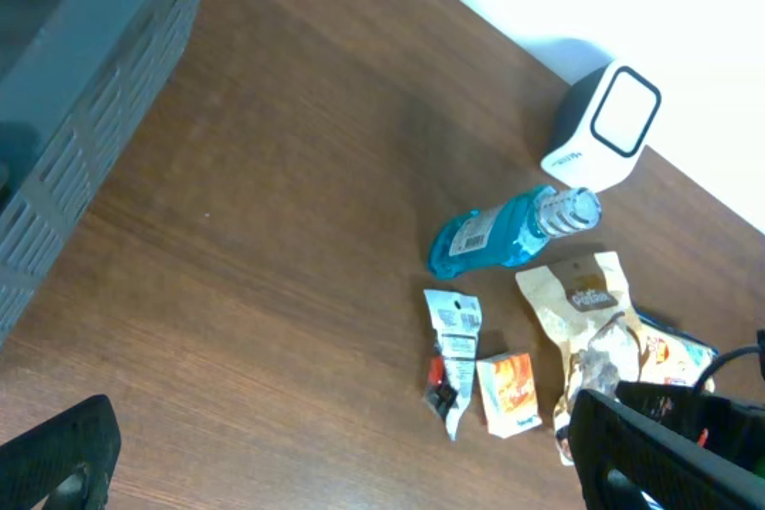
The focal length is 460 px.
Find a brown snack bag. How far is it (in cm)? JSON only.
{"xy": [574, 289], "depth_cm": 52.6}
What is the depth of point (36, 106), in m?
0.162
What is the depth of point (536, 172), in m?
0.546
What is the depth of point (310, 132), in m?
0.444
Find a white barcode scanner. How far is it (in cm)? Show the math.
Location: (611, 101)
Opposite edges: (560, 106), (642, 147)
Size in pixels = √((642 − 560)² + (147 − 106)²) = 92 px
True size ≈ 10.4 cm
Depth = focal length × true size / size in pixels = 460 × 10.4 / 92 = 52.0 cm
